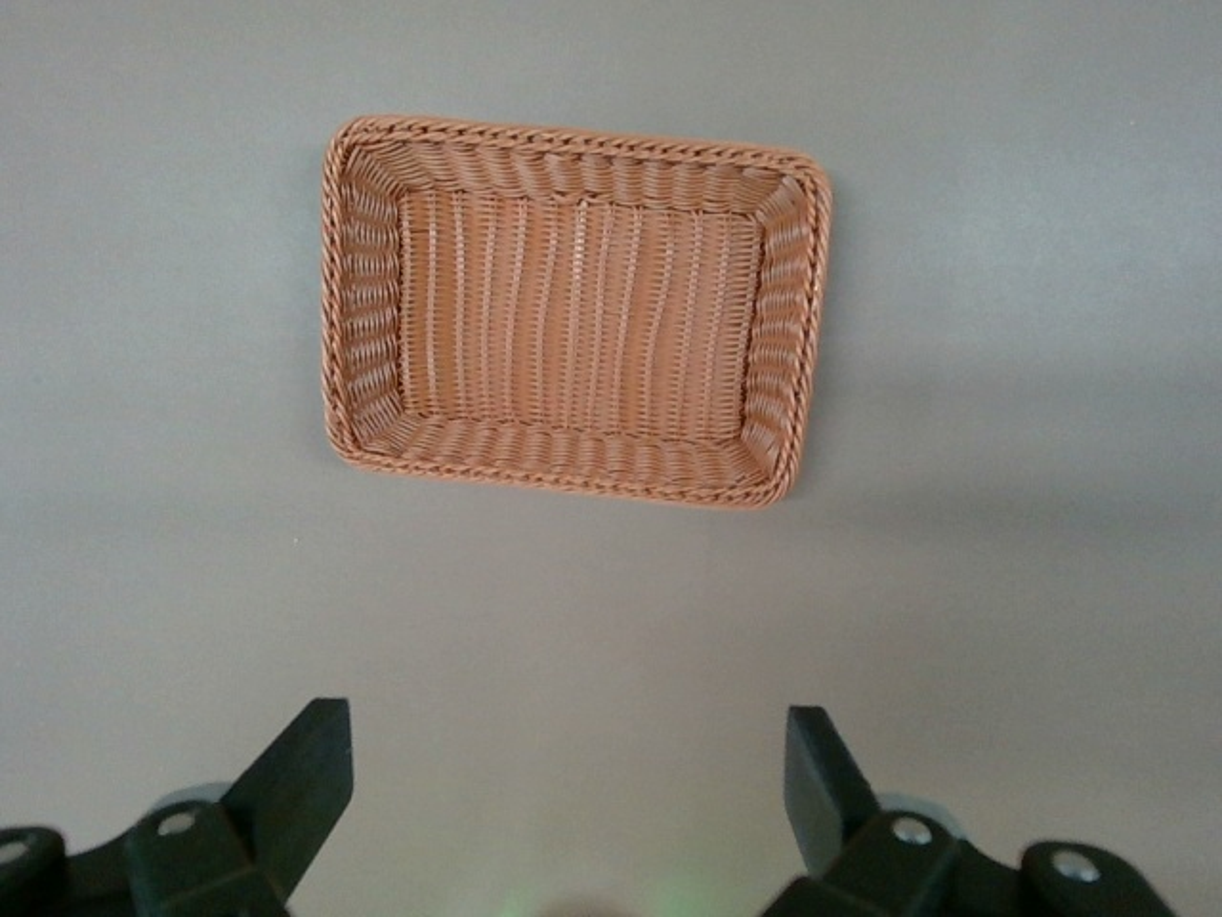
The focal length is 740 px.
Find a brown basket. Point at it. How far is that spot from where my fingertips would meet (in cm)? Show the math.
Where the fingertips would meet: pixel (570, 746), depth ≈ 16.4 cm
Brown basket: pixel (575, 161), depth ≈ 50.5 cm
Ahead = object depth − fingertip depth = 50.5 − 16.4 = 34.1 cm
Right of the fingertips ≈ -1.8 cm
Down from the fingertips ≈ -27.1 cm
Straight-line distance = √(ahead² + right² + down²) = √(34.1² + (-1.8)² + (-27.1)²) = 43.6 cm
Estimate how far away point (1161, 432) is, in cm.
56.6
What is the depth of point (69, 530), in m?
0.629
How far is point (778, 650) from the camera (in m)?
0.619
